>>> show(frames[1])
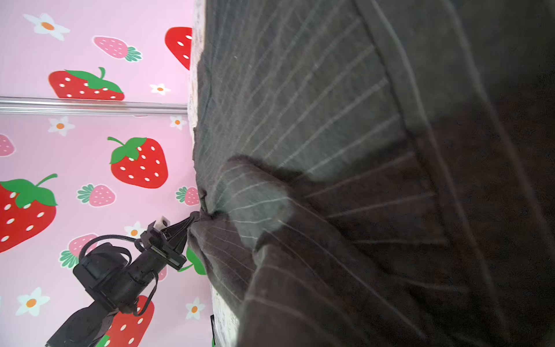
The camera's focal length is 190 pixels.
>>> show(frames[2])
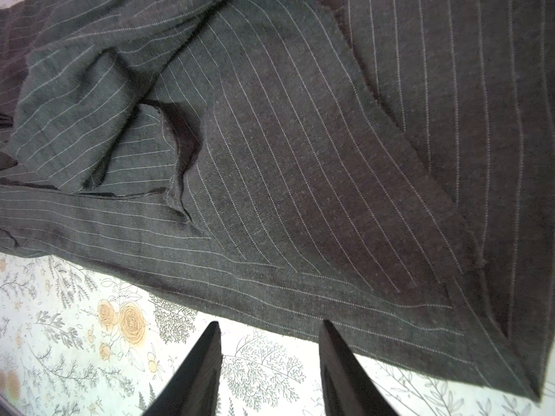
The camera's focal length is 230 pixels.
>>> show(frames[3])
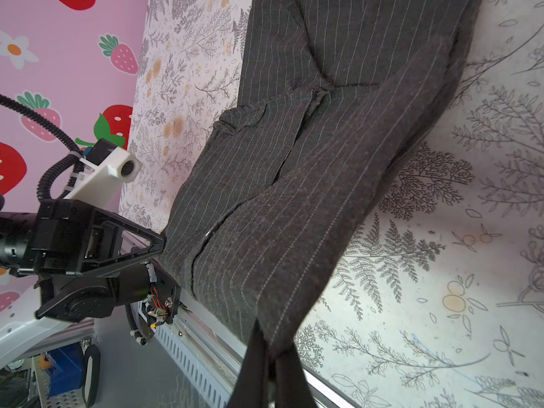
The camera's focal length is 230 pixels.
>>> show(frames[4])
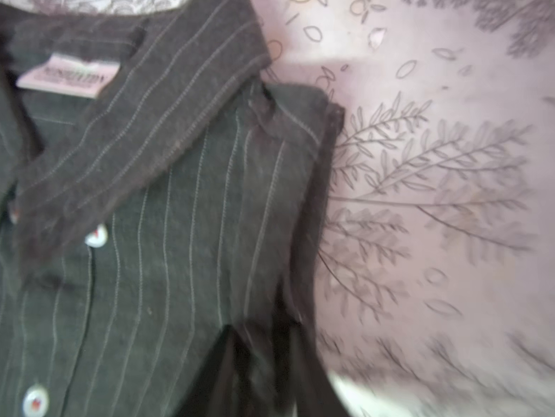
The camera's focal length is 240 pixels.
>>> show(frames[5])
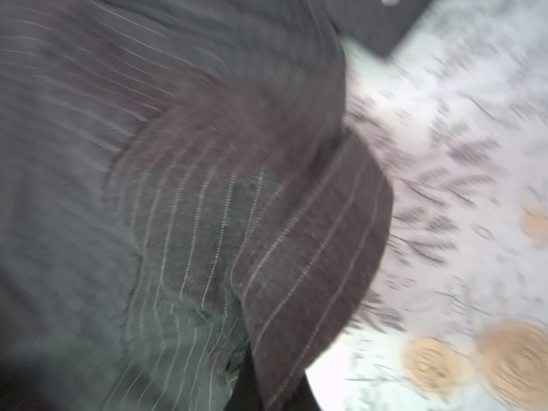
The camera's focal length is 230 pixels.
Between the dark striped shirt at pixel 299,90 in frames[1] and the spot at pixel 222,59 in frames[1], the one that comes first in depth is the dark striped shirt at pixel 299,90 in frames[1].
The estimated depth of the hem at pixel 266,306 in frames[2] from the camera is 172 millimeters.
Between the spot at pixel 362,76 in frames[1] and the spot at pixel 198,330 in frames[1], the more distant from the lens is the spot at pixel 198,330 in frames[1].
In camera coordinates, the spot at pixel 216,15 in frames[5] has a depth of 153 millimeters.
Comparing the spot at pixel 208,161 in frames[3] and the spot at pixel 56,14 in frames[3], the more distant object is the spot at pixel 56,14 in frames[3].
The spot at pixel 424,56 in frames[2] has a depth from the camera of 125 millimeters.
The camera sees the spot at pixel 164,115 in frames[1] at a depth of 761 millimeters.
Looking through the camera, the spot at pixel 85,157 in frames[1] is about 629 millimeters away.
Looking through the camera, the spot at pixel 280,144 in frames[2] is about 147 millimeters away.
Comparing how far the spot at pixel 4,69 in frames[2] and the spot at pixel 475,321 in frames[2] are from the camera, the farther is the spot at pixel 4,69 in frames[2].
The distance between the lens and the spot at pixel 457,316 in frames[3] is 165 millimeters.
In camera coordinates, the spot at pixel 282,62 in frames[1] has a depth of 101 millimeters.
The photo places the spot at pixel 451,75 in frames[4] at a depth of 89 millimeters.
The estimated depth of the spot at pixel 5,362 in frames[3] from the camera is 308 millimeters.
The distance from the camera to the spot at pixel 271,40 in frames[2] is 149 millimeters.
